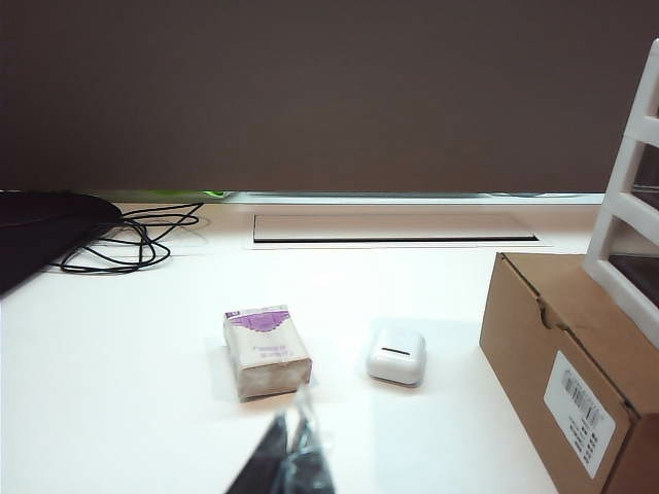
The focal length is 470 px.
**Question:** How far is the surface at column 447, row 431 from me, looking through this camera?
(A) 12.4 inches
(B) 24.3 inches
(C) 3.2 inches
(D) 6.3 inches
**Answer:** A

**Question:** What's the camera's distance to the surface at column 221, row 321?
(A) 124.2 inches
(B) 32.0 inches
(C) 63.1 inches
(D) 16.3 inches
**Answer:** D

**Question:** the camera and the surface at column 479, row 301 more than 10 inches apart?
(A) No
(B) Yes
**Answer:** B

